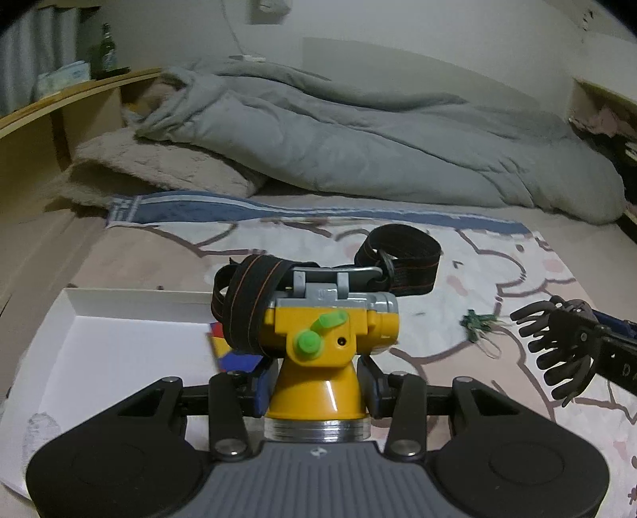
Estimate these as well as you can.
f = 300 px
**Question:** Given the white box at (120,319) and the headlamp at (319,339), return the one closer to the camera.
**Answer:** The headlamp.

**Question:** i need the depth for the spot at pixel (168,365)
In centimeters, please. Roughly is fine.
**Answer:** About 31 cm.

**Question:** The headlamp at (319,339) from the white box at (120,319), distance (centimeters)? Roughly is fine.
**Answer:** About 36 cm.

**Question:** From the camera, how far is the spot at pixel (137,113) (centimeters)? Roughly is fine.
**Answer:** About 84 cm.

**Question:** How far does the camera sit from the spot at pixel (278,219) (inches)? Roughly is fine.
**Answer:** About 20 in.

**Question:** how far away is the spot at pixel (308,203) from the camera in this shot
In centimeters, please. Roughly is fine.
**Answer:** About 66 cm.

